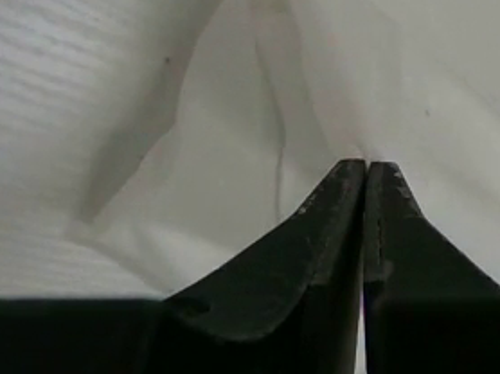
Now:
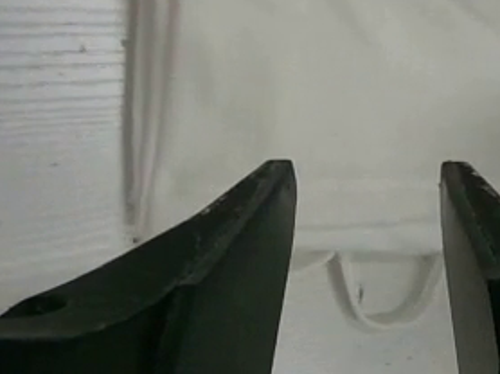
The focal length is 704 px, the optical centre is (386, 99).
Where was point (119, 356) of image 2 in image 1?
on the gripper
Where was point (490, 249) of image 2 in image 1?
on the gripper
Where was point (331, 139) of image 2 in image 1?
out of view
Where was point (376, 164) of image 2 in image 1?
out of view
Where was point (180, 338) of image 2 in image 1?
on the gripper
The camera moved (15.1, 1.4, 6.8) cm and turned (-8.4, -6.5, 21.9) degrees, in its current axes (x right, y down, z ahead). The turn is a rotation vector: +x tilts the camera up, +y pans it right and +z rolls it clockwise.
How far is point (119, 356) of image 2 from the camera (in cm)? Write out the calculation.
Match in image 1: it moves with the camera, so can't triangulate
Depth by eye ≈ 5.7 cm
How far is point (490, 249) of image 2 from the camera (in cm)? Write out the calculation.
Match in image 1: it moves with the camera, so can't triangulate
Depth by eye ≈ 9.3 cm
